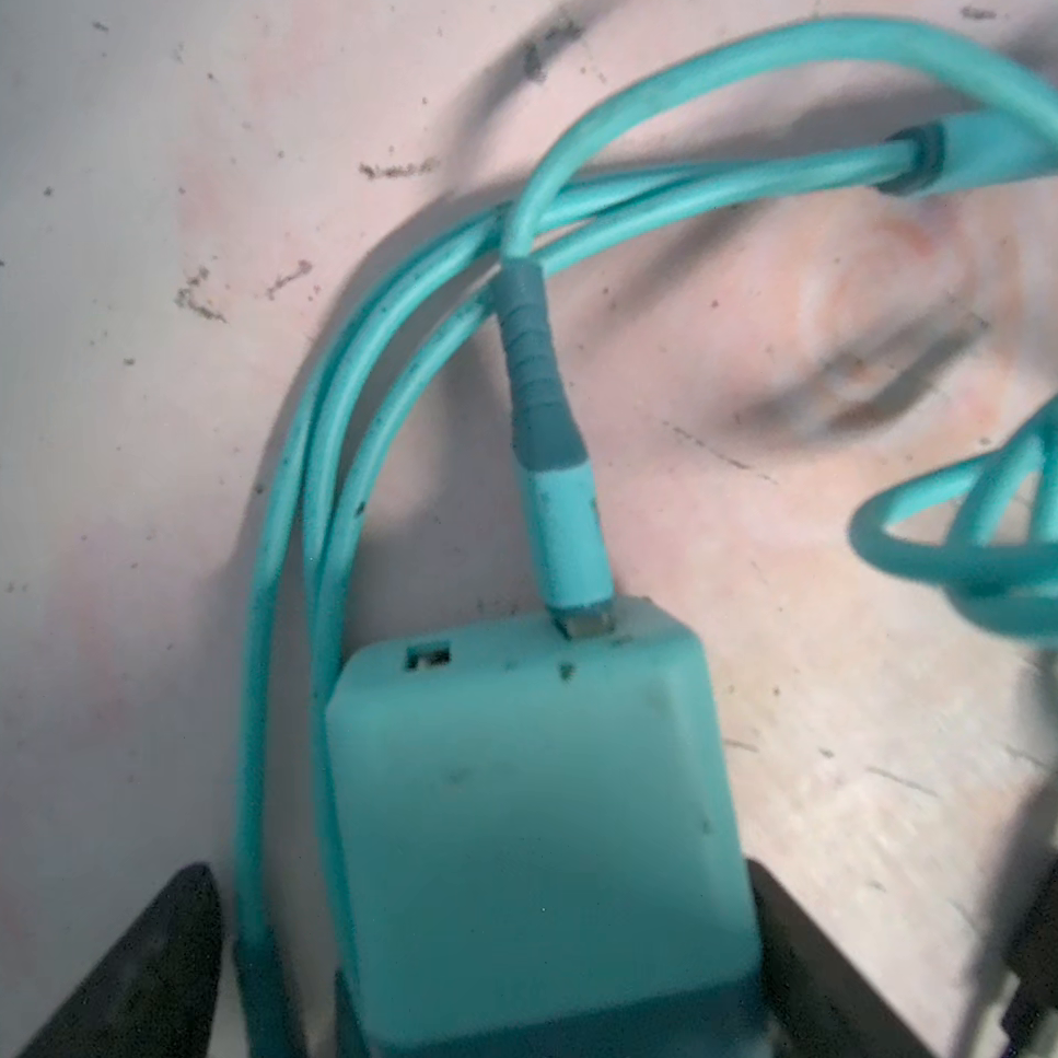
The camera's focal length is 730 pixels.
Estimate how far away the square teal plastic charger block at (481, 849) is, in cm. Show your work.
True size: about 3.8 cm
Opposite edges: (343, 863), (736, 826)
Size in pixels = sqrt((736 - 343)^2 + (863 - 826)^2) = 395 px
Depth = focal length * true size / size in pixels = 730 * 3.8 / 395 = 7.0 cm
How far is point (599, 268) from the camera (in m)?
0.099
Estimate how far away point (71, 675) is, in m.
0.098
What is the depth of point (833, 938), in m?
0.101
